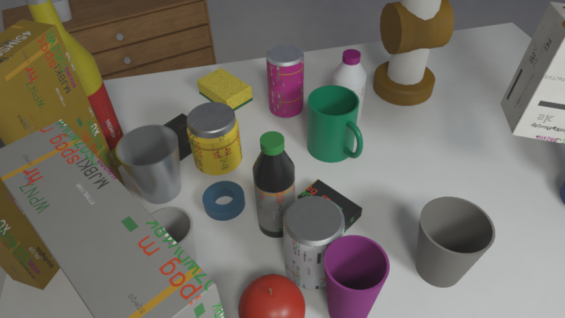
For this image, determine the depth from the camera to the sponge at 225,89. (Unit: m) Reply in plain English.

From the viewpoint of this photo, the sponge at 225,89 is 0.828 meters away.

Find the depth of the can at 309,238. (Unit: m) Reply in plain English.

The distance between the camera and the can at 309,238 comes out to 0.495 meters.

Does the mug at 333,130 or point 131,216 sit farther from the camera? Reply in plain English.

Of the two, the mug at 333,130 and point 131,216, the farther is the mug at 333,130.

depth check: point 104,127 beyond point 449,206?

yes

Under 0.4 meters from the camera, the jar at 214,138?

no

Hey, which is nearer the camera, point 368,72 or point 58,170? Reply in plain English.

From the camera's viewpoint, the closer of point 368,72 and point 58,170 is point 58,170.

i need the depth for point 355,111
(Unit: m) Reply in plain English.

The distance between the camera and point 355,111 comes out to 0.674 meters.

